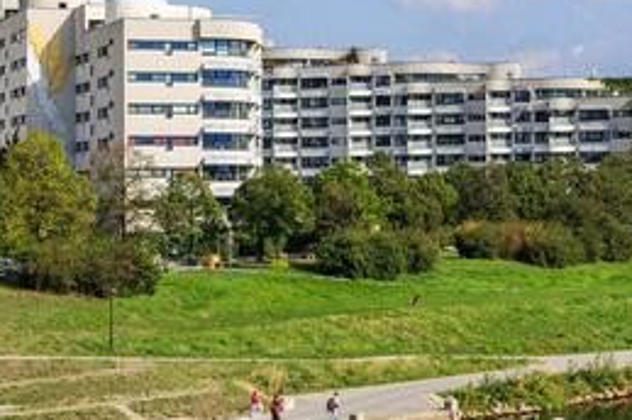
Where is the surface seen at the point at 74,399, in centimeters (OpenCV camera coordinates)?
(-1062, 831, 7087)

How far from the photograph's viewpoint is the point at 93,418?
6902 centimetres

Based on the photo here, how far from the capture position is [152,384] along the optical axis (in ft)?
244

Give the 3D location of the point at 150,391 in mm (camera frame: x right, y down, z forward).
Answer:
(-7574, 8307, 73451)

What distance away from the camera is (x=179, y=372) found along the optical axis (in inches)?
3019

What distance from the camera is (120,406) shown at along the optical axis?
7090 centimetres

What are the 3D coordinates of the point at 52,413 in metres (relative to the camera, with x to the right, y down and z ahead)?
(-11.23, 8.68, 68.80)

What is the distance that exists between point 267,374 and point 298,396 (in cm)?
227

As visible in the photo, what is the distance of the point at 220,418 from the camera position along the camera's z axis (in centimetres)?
7245

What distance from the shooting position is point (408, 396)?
3016 inches

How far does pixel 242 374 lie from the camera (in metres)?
78.1

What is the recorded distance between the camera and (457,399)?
252 ft

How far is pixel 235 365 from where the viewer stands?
79793 millimetres
